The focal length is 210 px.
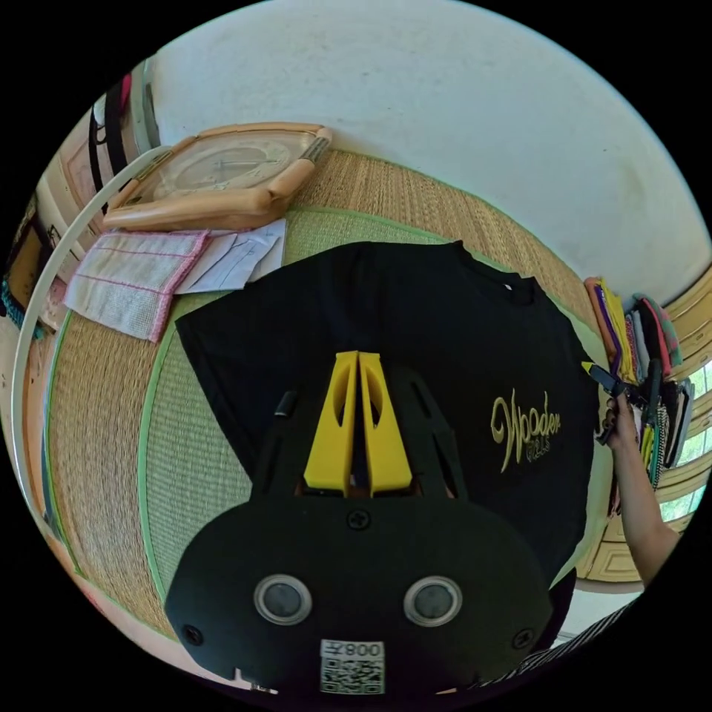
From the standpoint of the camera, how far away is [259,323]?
0.216 m

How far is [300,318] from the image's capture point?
22.6cm

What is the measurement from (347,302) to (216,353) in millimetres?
160

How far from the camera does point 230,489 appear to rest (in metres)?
0.162

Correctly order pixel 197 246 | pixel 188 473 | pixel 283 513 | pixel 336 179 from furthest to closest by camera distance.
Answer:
1. pixel 336 179
2. pixel 197 246
3. pixel 188 473
4. pixel 283 513

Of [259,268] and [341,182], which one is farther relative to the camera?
[341,182]

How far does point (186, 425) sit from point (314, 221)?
32.8cm

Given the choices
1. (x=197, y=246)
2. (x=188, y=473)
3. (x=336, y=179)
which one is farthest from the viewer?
(x=336, y=179)

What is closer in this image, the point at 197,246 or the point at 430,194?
the point at 197,246

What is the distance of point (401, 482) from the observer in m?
0.061

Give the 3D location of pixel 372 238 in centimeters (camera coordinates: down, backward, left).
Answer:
(-19.5, -29.3, -2.1)

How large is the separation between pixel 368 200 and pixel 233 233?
247mm

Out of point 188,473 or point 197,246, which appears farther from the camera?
point 197,246

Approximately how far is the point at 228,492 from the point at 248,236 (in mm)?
323

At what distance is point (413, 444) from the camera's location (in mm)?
73

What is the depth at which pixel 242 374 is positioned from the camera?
0.199 meters

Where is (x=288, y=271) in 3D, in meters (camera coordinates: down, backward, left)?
(-0.117, -0.242, 0.089)

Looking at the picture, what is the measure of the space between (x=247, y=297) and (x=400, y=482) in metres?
0.249

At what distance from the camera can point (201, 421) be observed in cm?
17.4

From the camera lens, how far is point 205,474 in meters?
0.160

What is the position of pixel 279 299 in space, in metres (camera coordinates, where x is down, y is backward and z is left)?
(-0.076, -0.229, 0.093)

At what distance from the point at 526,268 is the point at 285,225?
56.5 centimetres

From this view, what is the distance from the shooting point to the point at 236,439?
0.591 ft
